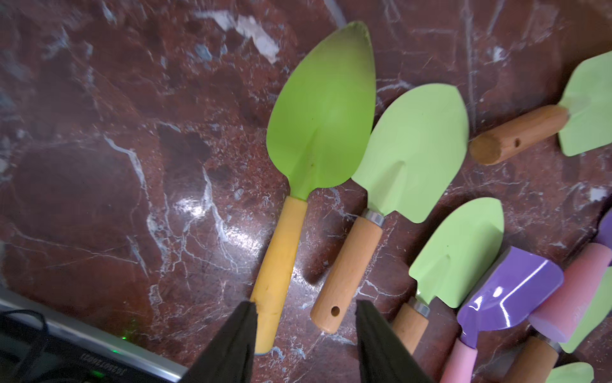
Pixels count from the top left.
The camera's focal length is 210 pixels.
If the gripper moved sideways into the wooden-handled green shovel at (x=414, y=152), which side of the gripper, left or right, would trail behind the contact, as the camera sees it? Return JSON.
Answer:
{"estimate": "left"}
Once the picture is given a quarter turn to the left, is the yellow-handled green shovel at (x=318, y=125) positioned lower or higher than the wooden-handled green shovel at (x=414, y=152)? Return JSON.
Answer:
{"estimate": "lower"}
